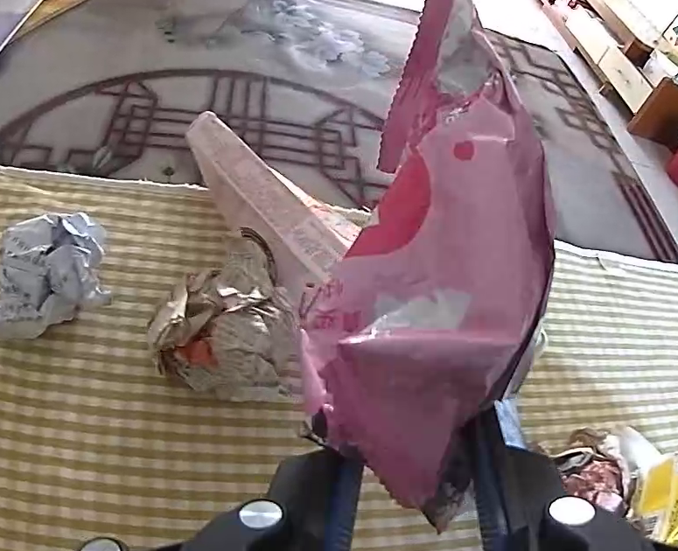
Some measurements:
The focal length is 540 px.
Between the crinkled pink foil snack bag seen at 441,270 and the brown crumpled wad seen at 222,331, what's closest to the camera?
The crinkled pink foil snack bag is closer.
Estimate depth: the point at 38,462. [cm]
Close to 22.4 cm.
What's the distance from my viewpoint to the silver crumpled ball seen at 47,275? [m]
The depth is 0.241 m.
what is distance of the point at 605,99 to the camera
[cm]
248.1 cm, roughly.
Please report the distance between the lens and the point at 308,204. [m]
The depth is 0.295 m.
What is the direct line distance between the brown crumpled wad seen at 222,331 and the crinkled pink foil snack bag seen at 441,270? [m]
It's about 0.151 m.
